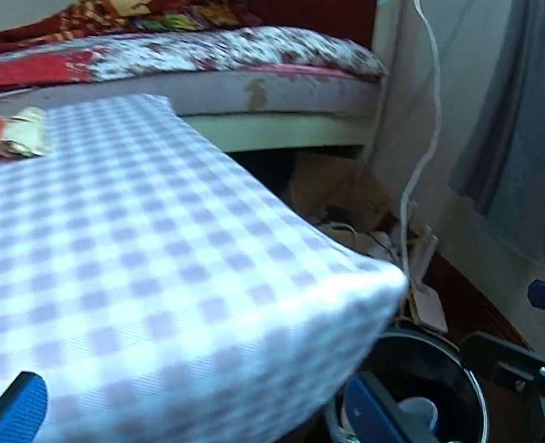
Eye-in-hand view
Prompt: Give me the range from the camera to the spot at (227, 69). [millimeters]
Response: Approximately 728 millimeters.

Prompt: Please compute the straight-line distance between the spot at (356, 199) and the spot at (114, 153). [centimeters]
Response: Approximately 84.6 centimeters.

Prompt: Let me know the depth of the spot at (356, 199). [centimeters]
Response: Approximately 107.9 centimeters.

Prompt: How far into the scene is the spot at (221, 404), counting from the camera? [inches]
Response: Approximately 7.7 inches.

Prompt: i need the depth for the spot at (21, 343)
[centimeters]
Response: Approximately 13.9 centimeters.

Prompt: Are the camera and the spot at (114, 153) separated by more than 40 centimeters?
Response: No.

